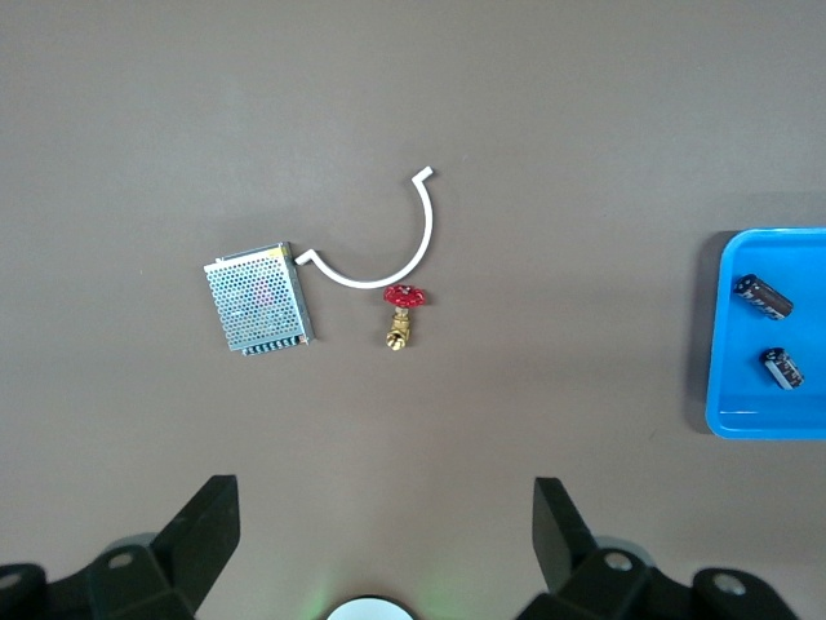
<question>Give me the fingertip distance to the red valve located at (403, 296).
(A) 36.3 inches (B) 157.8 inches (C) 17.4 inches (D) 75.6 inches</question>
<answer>(C) 17.4 inches</answer>
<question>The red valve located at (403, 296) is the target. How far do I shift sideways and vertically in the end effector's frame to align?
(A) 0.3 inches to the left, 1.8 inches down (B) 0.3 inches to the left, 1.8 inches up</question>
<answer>(B) 0.3 inches to the left, 1.8 inches up</answer>
